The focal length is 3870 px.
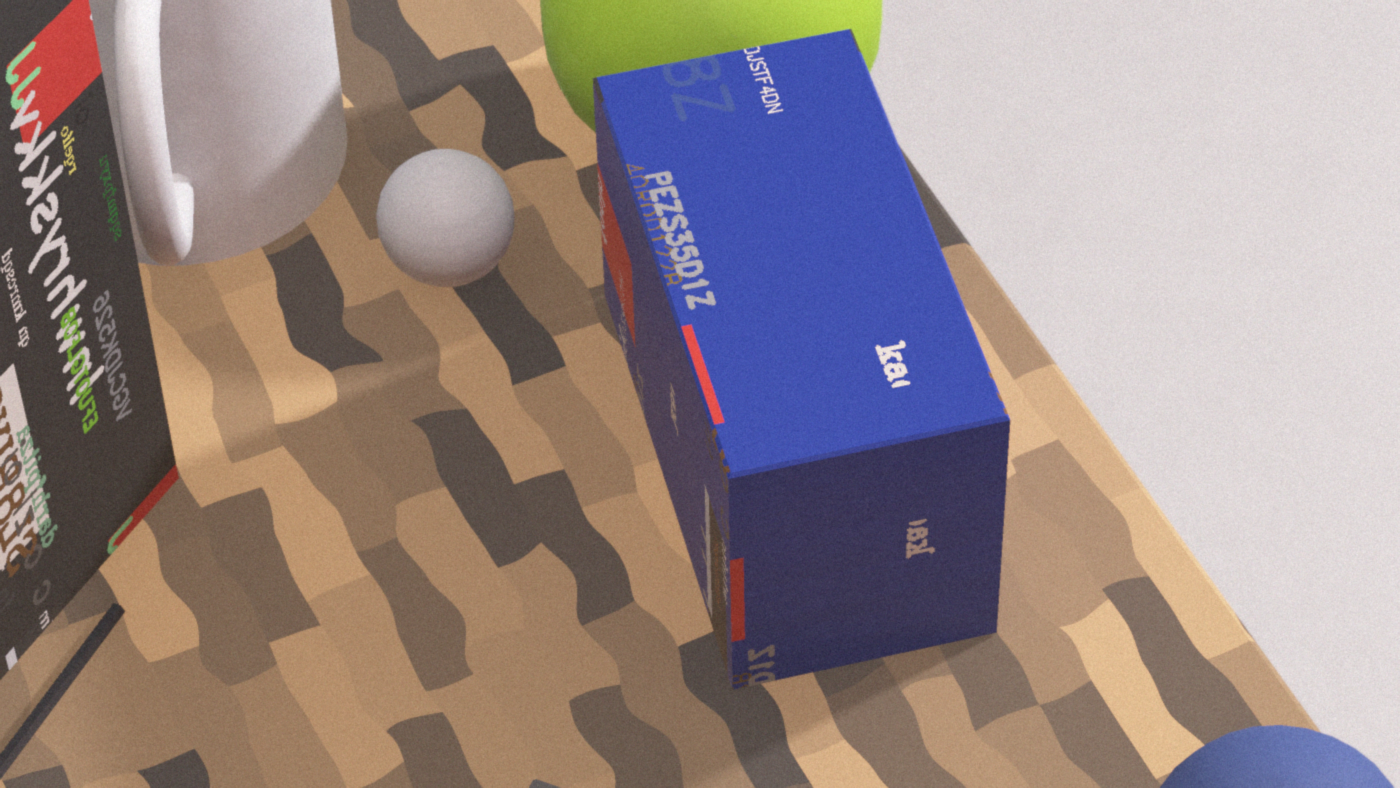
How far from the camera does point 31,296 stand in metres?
0.798

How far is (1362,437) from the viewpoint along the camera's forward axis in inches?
79.94

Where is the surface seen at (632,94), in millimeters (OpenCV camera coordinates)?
(-15, -67, 862)

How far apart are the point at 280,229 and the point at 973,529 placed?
0.678 ft

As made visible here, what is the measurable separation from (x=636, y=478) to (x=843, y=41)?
0.361 ft

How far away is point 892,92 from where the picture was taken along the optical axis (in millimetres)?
2205

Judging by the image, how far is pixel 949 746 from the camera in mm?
834

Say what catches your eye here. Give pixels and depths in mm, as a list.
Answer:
- box (800, 358): 809 mm

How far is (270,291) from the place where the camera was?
0.925 meters

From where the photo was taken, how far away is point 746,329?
815 millimetres

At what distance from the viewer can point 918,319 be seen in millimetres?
816

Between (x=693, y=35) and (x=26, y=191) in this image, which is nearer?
(x=26, y=191)

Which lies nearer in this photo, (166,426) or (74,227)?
(74,227)

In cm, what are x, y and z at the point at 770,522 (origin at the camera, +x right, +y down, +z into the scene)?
(1.5, 2.7, 80.3)

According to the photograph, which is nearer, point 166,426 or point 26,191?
point 26,191

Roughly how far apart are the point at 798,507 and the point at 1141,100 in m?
1.427

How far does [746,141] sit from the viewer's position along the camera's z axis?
0.851 metres

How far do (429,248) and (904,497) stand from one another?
152 millimetres
